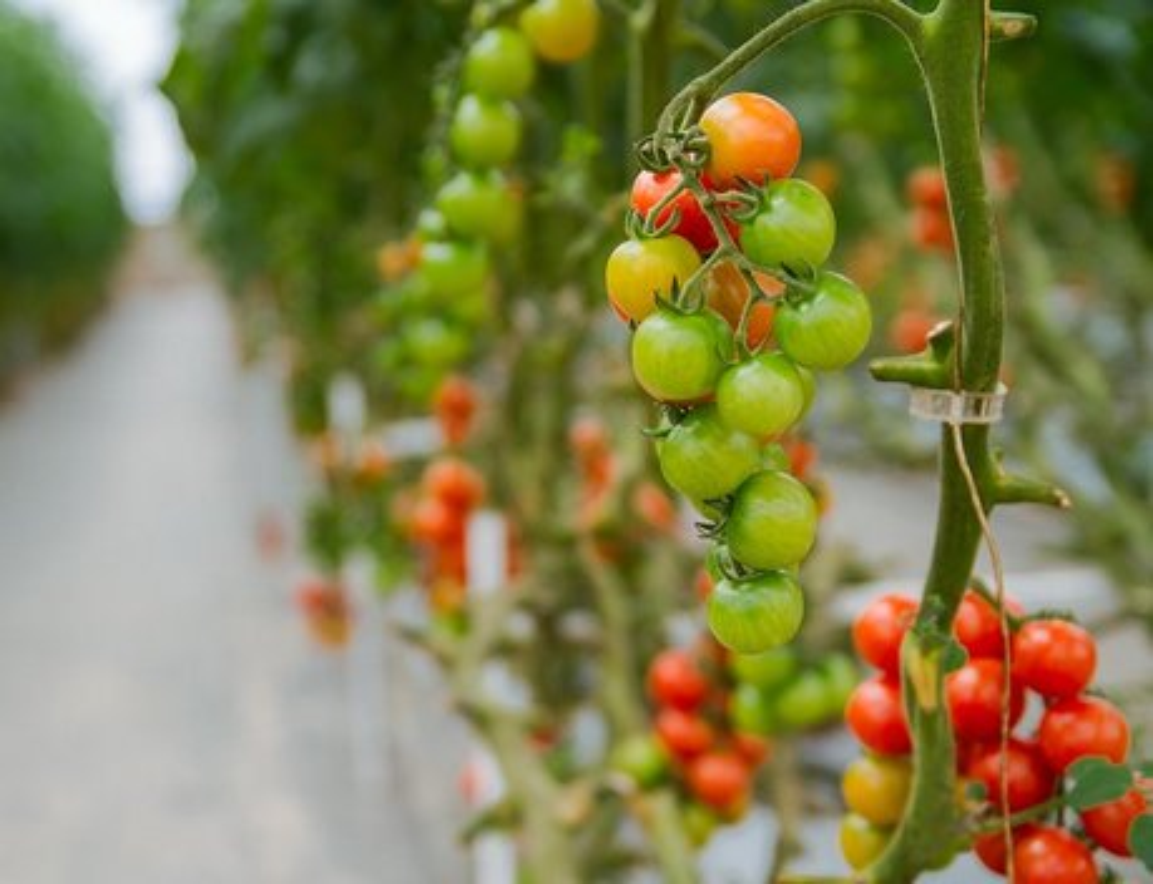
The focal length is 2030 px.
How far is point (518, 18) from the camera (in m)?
0.941
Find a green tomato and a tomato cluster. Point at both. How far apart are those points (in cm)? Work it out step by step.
Green tomato: at (707, 455), depth ≈ 63.1 cm
Tomato cluster: at (737, 350), depth ≈ 63.5 cm
Offset in the image plane ≈ 3.4 cm
Depth offset = 63.5 - 63.1 = 0.4 cm
Distance = √(offset in the image plane² + depth offset²) = √(3.4² + 0.4²) = 3.4 cm
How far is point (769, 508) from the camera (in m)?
0.635
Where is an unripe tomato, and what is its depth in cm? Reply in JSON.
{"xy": [749, 139], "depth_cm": 62.2}
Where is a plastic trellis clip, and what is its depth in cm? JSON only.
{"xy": [958, 405], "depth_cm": 64.7}
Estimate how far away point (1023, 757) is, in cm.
74.4
